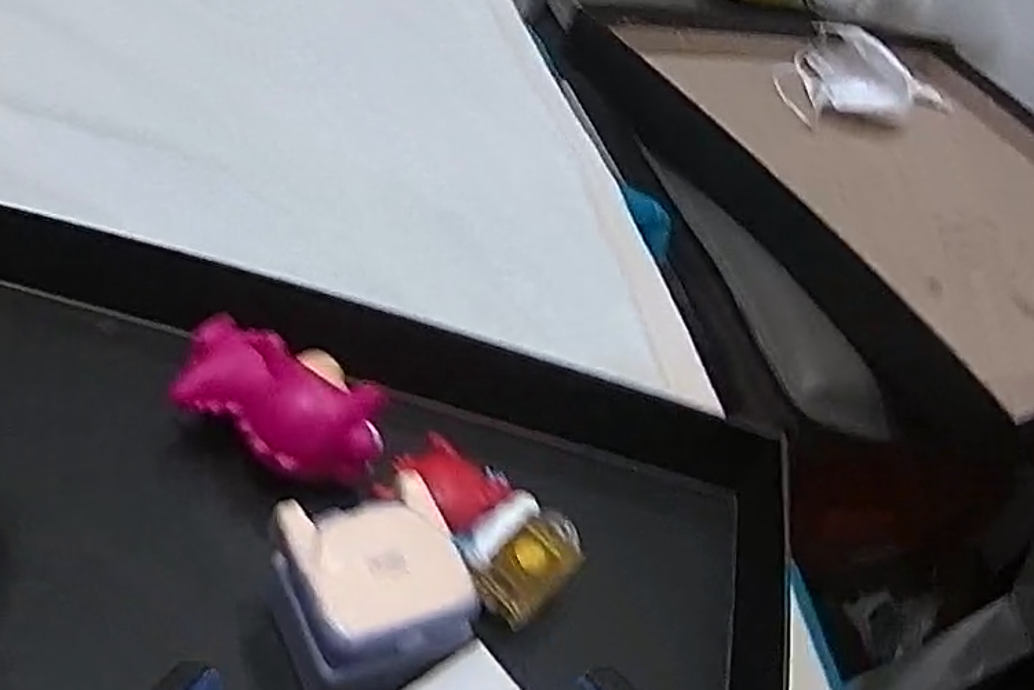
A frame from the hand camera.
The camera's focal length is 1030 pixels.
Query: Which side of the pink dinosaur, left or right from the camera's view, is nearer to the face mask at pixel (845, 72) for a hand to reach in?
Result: right
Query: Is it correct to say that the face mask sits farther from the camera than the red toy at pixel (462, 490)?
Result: yes
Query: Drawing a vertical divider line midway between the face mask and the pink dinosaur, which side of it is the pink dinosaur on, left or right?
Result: left
